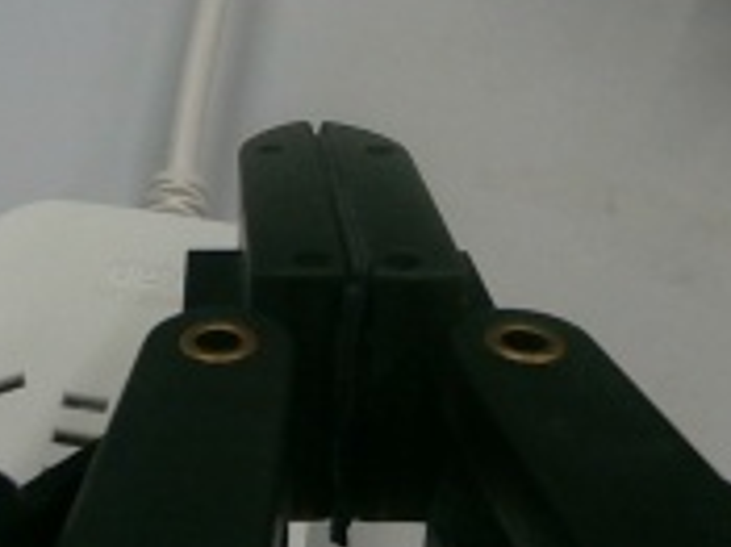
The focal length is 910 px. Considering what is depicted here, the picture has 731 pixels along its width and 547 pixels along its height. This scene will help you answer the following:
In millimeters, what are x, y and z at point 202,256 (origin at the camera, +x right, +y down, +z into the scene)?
(-17, -2, 94)

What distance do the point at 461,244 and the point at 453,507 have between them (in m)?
0.13

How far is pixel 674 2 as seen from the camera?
26.6 cm

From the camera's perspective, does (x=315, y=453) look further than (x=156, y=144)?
No

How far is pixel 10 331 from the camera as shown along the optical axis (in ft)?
0.50

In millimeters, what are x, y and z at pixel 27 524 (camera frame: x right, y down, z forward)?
(-24, 18, 62)

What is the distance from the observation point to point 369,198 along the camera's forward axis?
95mm

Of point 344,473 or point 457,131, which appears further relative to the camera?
point 457,131

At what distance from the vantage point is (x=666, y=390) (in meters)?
0.20

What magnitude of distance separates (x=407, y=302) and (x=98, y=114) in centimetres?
15.7

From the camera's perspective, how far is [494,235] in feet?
0.71

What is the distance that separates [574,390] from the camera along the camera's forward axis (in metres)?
0.07

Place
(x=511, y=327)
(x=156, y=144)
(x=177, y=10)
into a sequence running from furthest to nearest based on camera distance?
(x=177, y=10) → (x=156, y=144) → (x=511, y=327)

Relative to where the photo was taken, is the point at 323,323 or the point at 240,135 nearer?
the point at 323,323

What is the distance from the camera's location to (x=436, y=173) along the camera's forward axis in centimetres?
22.2

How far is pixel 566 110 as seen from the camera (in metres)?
0.24

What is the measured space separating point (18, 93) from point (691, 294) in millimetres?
167

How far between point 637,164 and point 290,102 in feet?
0.28

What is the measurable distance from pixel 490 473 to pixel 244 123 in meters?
0.17

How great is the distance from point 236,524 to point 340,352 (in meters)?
0.03

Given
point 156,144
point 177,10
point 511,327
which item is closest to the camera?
point 511,327

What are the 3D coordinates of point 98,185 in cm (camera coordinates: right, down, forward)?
(-6.3, -2.1, 20.6)

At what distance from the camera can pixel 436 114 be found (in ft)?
0.76
